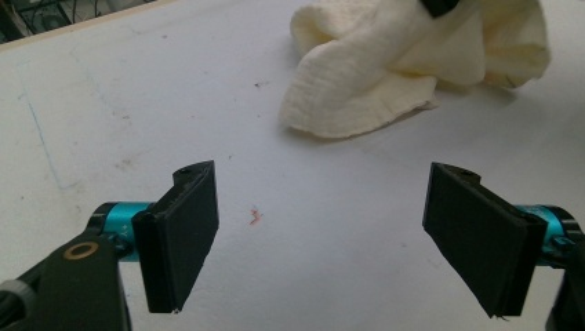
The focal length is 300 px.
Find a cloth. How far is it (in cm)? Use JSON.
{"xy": [387, 76], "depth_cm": 23.3}
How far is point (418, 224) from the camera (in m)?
0.175
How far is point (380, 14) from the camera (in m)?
0.214
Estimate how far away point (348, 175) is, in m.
0.200
